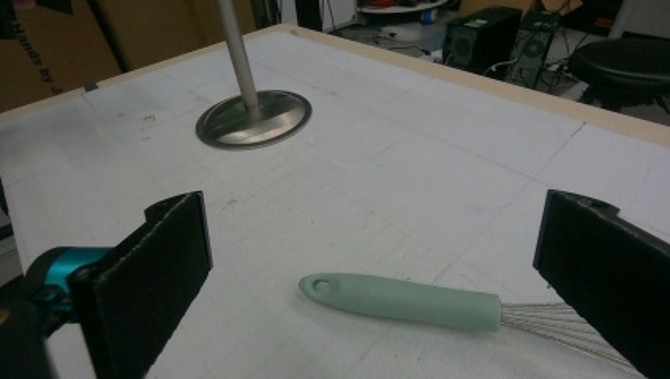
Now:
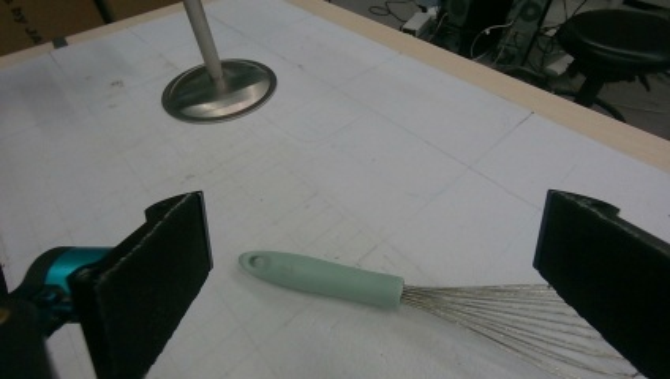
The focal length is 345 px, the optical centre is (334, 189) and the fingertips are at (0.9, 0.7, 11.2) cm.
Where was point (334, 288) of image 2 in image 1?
[417, 311]
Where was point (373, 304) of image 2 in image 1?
[463, 328]
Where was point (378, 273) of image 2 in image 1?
[468, 292]
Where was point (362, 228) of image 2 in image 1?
[430, 245]
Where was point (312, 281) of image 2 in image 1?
[390, 304]
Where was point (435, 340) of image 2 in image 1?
[546, 370]
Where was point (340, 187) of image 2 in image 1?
[397, 204]
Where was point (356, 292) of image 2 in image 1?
[445, 315]
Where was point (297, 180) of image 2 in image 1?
[349, 200]
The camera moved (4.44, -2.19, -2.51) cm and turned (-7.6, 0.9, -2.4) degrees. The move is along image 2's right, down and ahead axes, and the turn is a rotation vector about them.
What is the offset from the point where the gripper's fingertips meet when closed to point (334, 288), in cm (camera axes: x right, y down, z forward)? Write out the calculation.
In image 1: (417, 311)
Lens distortion: small
With the camera's turn undone = (417, 311) rotated by (7.6, -0.9, 2.4) degrees = (404, 264)
Shift in x = 404 - 334 = 70 px
Pixels from centre = 404 - 334 = 70 px
Depth = (focal length * move right - pixels from centre * move ahead) / shift = (345 * 4.44 - 70 * (-2.51)) / 70 = (1531.8 - (-175.7)) / 70 = 1707.5 / 70 = 24.4 cm
Right of the camera = (x - centre x) * depth / focal length = (334 - 334) * 24.4 / 345 = 0.0 cm
Down from the camera = (y - centre y) * depth / focal length = (288 - 189) * 24.4 / 345 = 7.0 cm
Offset = (right, down, depth) - fingertips = (0.0, 7.0, 24.4) - (0.9, 0.7, 11.2) = (-0.9, 6.3, 13.2) cm
Between the fingers? no
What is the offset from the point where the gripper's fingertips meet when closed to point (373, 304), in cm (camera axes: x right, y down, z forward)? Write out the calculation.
In image 1: (463, 328)
Lens distortion: small
With the camera's turn undone = (463, 328) rotated by (7.6, -0.9, 2.4) degrees = (447, 281)
Shift in x = 447 - 373 = 74 px
Pixels from centre = 447 - 334 = 113 px
Depth = (focal length * move right - pixels from centre * move ahead) / shift = (345 * 4.44 - 113 * (-2.51)) / 74 = (1531.8 - (-283.63)) / 74 = 1815.43 / 74 = 24.5 cm
Right of the camera = (x - centre x) * depth / focal length = (373 - 334) * 24.5 / 345 = 2.8 cm
Down from the camera = (y - centre y) * depth / focal length = (304 - 189) * 24.5 / 345 = 8.2 cm
Offset = (right, down, depth) - fingertips = (2.8, 8.2, 24.5) - (0.9, 0.7, 11.2) = (1.9, 7.5, 13.3) cm
Between the fingers? no
